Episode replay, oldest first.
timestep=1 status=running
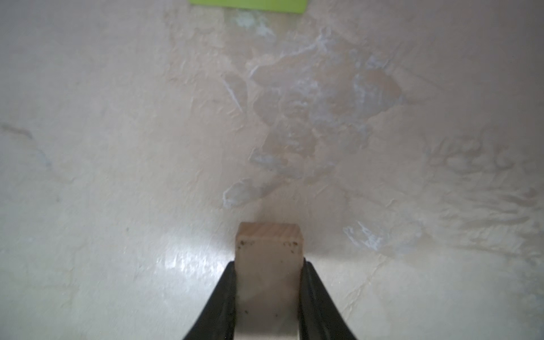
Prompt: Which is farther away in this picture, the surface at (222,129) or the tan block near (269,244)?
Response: surface at (222,129)

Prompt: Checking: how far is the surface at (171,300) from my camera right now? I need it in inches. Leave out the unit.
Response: 4.6

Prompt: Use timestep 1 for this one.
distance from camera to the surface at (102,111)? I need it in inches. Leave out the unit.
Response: 4.2

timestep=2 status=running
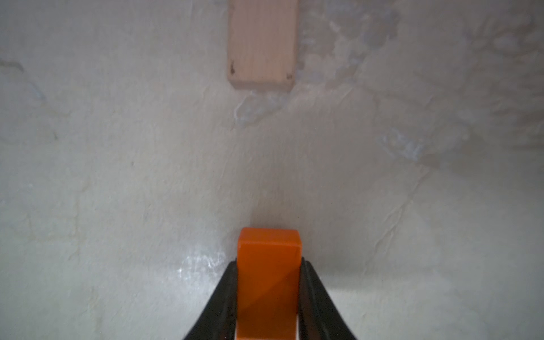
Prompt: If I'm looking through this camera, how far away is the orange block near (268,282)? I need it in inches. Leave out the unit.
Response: 3.4

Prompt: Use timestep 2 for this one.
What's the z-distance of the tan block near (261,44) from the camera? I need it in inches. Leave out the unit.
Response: 3.3

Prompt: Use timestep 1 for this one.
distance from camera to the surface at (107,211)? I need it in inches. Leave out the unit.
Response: 4.4

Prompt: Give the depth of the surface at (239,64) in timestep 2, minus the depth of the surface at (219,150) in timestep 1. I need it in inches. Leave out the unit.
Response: -1.0

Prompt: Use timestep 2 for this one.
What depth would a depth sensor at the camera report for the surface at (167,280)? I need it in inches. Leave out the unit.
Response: 4.2

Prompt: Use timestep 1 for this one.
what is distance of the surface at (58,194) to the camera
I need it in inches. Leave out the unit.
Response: 4.4

